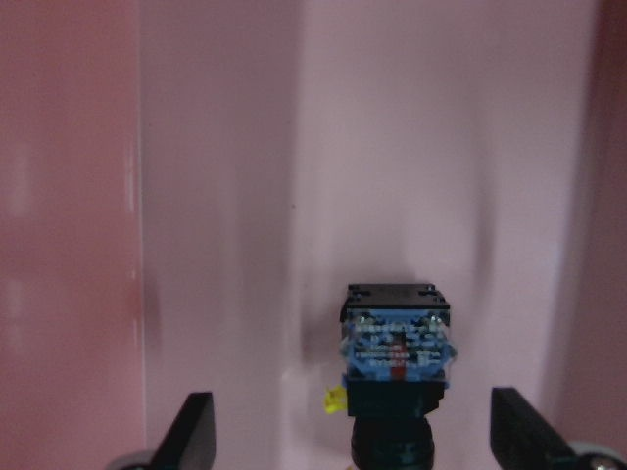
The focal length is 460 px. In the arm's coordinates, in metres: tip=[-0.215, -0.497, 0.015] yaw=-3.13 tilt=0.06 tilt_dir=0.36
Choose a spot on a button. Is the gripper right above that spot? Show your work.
Button: at (397, 358)
Going straight down, the gripper lands at: (349, 400)
Gap right in the picture ≈ 0.014 m
Gap up in the picture ≈ 0.023 m
Picture right, in the arm's axes = (cos(yaw), sin(yaw)) = (cos(-3.13), sin(-3.13)) = (-1.000, -0.012)
Picture up, in the arm's axes = (-sin(yaw), cos(yaw)) = (0.012, -1.000)
Move = gap right × picture right + gap up × picture up = 0.014 × (-1.000, -0.012) + 0.023 × (0.012, -1.000) = (-0.014, -0.023) m
Goal = tip + move = (-0.215, -0.497) + (-0.014, -0.023) = (-0.229, -0.520) m
Length of the move = √((-0.014)² + (-0.023)²) = 0.027 m
Lined up (within 0.02 m)? 0.027 ≥ 0.02, so no
